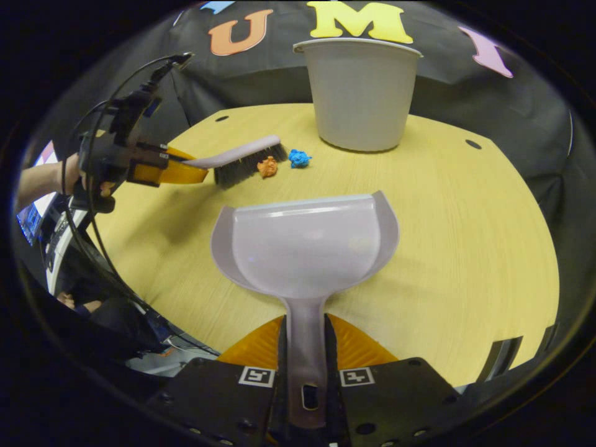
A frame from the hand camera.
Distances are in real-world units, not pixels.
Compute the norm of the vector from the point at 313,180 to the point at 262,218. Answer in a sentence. The direct distance between the point at 313,180 and the point at 262,218 works out to 10.9 cm.
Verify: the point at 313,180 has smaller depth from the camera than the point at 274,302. no
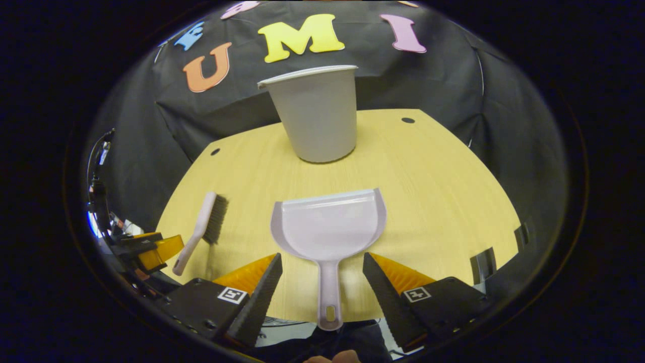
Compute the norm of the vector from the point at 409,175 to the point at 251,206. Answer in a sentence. The direct distance between the point at 409,175 and the point at 251,206 works out to 37.2 cm.
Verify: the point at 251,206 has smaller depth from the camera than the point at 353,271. no
